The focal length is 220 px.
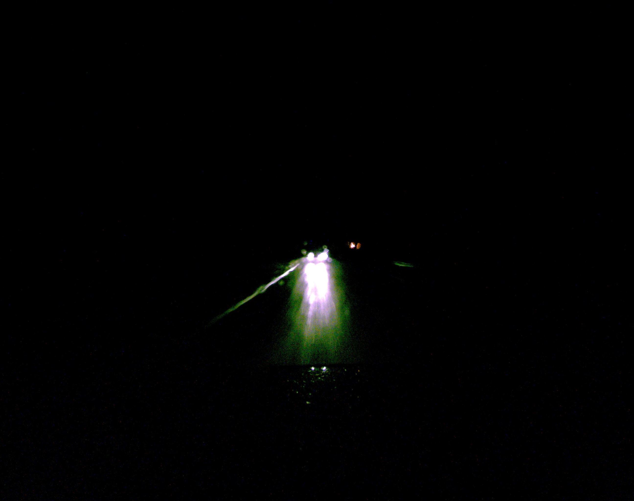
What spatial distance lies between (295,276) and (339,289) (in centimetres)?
582

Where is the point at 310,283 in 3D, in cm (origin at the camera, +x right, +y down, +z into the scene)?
(-40, 156, 1123)

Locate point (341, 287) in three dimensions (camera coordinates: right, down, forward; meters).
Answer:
(1.04, 1.54, 9.98)

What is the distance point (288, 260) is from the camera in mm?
29888

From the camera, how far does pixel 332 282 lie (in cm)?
1164

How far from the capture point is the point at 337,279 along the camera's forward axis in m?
12.8

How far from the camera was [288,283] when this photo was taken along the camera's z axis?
1165cm

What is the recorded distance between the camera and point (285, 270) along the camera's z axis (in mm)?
16704

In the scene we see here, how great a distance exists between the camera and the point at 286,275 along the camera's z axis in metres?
15.6

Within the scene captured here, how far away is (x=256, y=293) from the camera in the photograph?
8620mm

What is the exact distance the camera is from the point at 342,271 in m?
17.3

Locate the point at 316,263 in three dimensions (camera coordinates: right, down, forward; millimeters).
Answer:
(-253, 1317, 28110)

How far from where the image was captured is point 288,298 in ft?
26.0

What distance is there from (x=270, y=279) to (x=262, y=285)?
77.8 inches
